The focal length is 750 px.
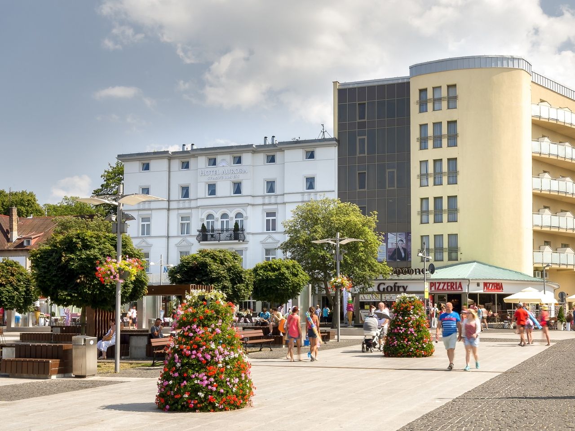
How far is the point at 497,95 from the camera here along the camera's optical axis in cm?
5772

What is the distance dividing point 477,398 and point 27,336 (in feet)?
69.8

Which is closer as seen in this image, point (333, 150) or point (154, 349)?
point (154, 349)

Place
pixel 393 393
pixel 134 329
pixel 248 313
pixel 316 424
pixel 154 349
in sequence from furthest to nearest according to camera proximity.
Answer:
pixel 248 313, pixel 134 329, pixel 154 349, pixel 393 393, pixel 316 424

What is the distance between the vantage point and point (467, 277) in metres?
54.1

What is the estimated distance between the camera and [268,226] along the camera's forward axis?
61812 millimetres

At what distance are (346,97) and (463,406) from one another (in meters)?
50.9

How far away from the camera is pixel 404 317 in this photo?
23453 millimetres

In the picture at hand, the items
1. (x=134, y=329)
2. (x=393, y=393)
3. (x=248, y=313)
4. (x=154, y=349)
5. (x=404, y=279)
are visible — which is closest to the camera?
(x=393, y=393)

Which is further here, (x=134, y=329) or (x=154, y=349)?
(x=134, y=329)

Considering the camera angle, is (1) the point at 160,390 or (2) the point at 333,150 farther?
(2) the point at 333,150

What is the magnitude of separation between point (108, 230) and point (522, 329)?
3961cm

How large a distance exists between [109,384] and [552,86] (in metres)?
56.2

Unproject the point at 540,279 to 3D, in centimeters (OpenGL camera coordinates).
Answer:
(1914, -485, -5653)

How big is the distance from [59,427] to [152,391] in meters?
4.74

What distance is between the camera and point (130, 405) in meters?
13.0

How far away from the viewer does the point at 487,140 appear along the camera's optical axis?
57531mm

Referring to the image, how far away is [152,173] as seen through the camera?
6600 centimetres

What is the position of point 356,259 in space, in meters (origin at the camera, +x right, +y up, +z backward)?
(4.77, -3.04, -51.28)

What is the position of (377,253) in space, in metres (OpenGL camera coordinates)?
(6.28, -2.69, -52.31)

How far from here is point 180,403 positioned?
1201cm

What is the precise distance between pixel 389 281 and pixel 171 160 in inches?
868

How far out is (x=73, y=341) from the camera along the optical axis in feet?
62.1
